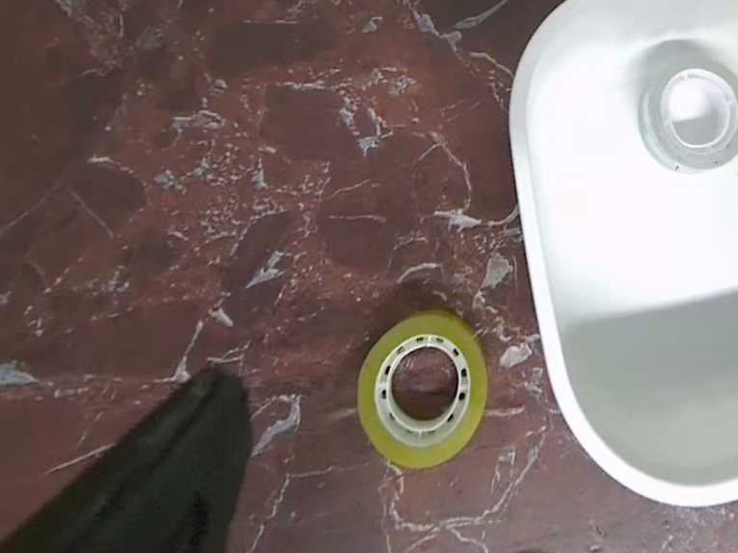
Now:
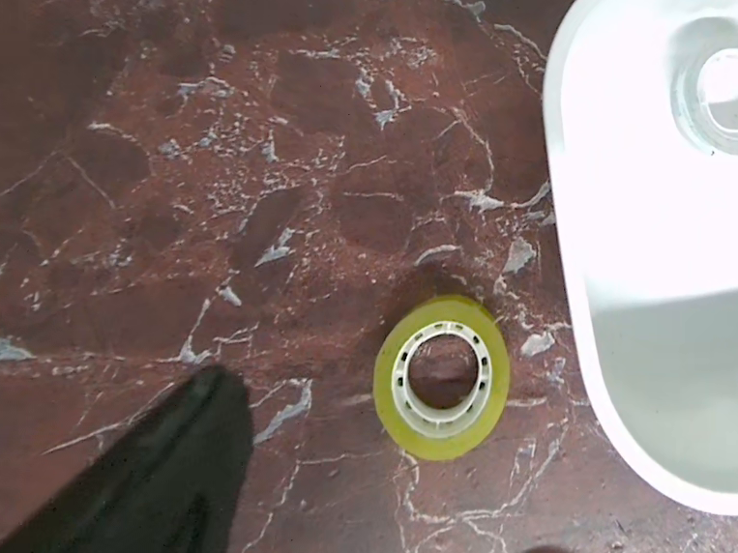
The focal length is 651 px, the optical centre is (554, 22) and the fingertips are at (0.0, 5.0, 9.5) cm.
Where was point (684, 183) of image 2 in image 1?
[649, 197]
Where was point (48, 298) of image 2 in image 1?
[51, 324]
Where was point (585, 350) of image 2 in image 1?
[553, 358]
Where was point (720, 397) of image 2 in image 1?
[691, 402]
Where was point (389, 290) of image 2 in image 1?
[373, 308]
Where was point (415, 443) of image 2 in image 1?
[399, 452]
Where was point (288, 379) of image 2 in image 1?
[277, 395]
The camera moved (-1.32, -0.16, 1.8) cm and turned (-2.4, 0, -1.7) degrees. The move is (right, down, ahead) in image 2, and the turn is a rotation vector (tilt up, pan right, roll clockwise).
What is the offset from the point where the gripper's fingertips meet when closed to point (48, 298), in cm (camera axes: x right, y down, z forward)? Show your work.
In image 1: (51, 324)
Lens distortion: small, but non-square pixels can throw off triangulation
Depth by eye ~ 23.5 cm
Right of the camera ~ -18.3 cm
Down from the camera ~ 9.3 cm
Offset = (right, down, depth) - fingertips = (-18.3, 9.3, 23.5) - (0.0, 5.0, 9.5) = (-18.3, 4.3, 14.0) cm
Is that point where the fingertips would close? no
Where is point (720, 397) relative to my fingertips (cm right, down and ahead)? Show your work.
In image 1: (691, 402)
Lens distortion: small
With the camera's turn undone = (691, 402) rotated by (2.4, 0, 1.7) degrees = (677, 370)
Shift in x = 677 - 720 = -43 px
Pixels from centre = 677 - 554 = 123 px
Depth = (focal length * move right - pixels from centre * move ahead) / shift = (651 * (-1.32) - 123 * 1.8) / (-43) = (-859.32 - 221.4) / (-43) = -1080.72 / (-43) = 25.1 cm
Right of the camera ~ 6.4 cm
Down from the camera ~ 13.6 cm
Offset = (right, down, depth) - fingertips = (6.4, 13.6, 25.1) - (0.0, 5.0, 9.5) = (6.4, 8.6, 15.6) cm
Is that point where the fingertips would close? no
